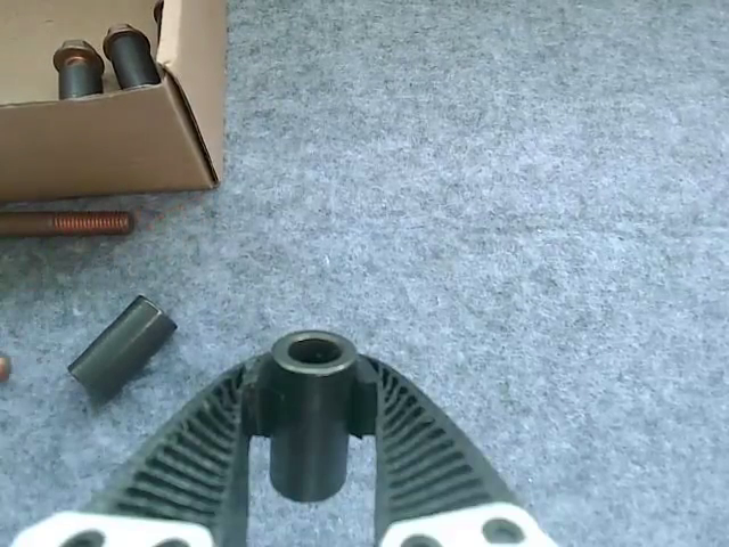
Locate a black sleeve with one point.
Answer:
[309, 446]

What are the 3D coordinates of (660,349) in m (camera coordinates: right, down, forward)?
(0.105, 0.028, 0.188)

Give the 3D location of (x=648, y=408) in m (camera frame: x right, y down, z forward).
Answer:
(0.097, 0.047, 0.181)

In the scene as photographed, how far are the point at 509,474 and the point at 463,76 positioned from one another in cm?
17.0

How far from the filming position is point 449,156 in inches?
8.68

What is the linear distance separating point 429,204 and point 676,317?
102mm

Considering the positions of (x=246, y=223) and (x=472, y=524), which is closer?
(x=472, y=524)

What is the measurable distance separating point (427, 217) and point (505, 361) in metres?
0.065

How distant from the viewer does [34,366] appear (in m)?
0.193

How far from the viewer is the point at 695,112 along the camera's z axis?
228 mm

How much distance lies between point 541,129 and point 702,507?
15.5 cm

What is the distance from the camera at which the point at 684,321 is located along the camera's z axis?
19.1 cm

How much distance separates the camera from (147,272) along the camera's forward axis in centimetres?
20.9

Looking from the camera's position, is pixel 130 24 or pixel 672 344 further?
pixel 130 24

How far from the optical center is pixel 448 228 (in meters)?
0.210

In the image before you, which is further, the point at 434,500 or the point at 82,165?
the point at 82,165

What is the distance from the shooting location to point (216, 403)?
0.105 meters

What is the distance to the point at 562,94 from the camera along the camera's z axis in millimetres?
233
